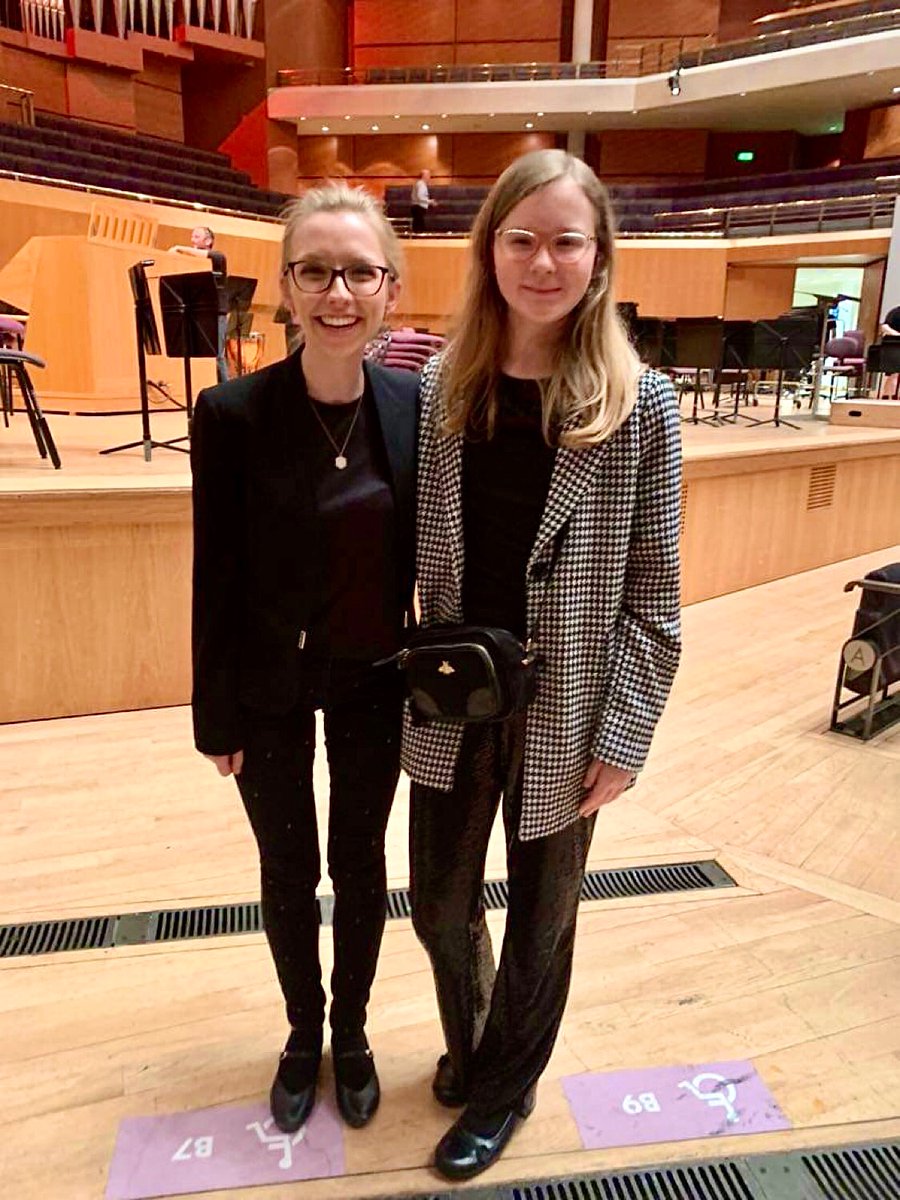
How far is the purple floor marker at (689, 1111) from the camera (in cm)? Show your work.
Edge pixels: (570, 1114), (772, 1095)
Real size parallel to the image plane ≈ 28.7 cm
Size in the image = √((772 − 570)² + (1114 − 1095)²) = 203 px
Focal length ≈ 900 px
Depth = focal length × real size ÷ size in the image = 900 × 28.7 ÷ 203 = 127.2 cm
